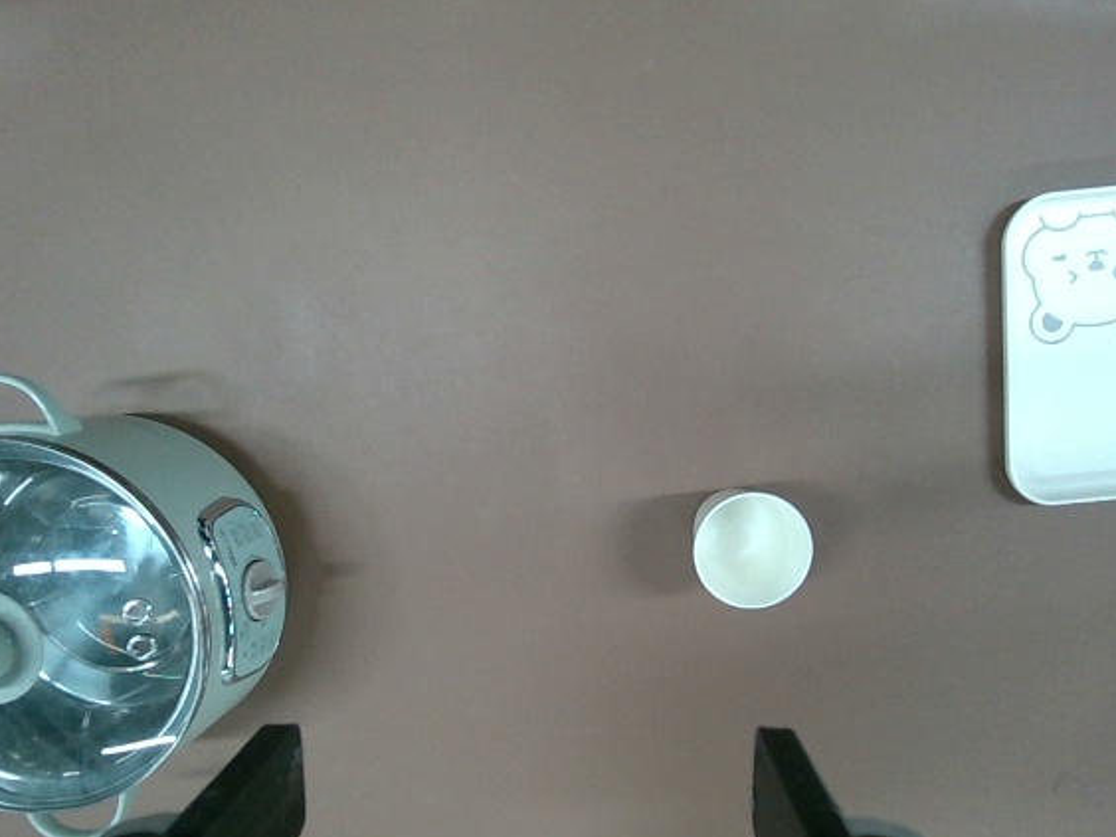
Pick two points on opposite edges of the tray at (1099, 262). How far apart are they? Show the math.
Actual size: about 22.1 cm
Edges: (1103, 188), (1103, 499)
Apparent size = 499 - 188 = 311 px
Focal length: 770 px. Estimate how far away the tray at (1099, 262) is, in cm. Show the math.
Distance = focal length * actual size / apparent size = 770 * 22.1 / 311 = 54.7 cm
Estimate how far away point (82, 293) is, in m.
0.578
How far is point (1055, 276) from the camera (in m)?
0.543
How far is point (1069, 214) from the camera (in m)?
0.536
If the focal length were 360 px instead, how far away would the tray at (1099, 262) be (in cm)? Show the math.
Distance = focal length * actual size / apparent size = 360 * 22.1 / 311 = 25.6 cm
